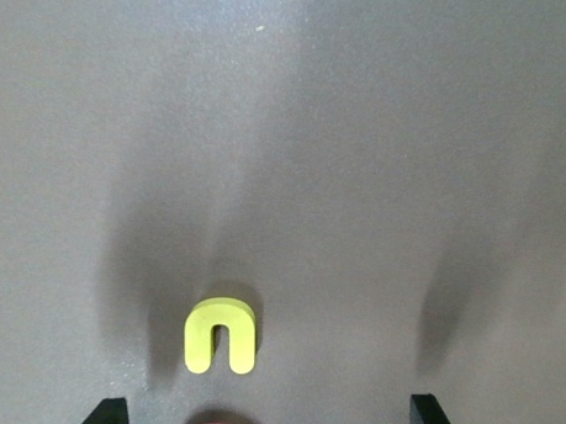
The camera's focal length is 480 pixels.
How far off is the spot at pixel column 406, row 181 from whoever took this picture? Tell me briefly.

The depth of the spot at pixel column 406, row 181 is 0.158 m.

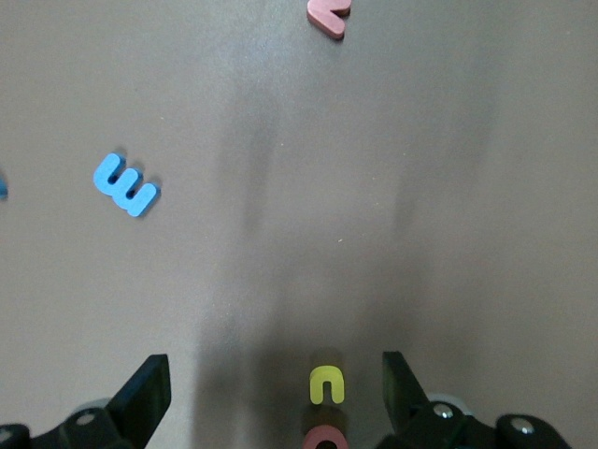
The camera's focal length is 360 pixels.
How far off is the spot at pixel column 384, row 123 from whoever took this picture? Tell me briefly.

The depth of the spot at pixel column 384, row 123 is 0.221 m.

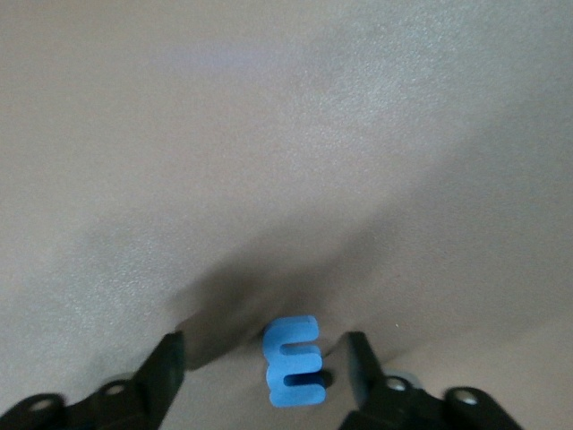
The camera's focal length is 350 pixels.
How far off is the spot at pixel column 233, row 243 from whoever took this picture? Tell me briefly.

The depth of the spot at pixel column 233, row 243 is 0.148 m.

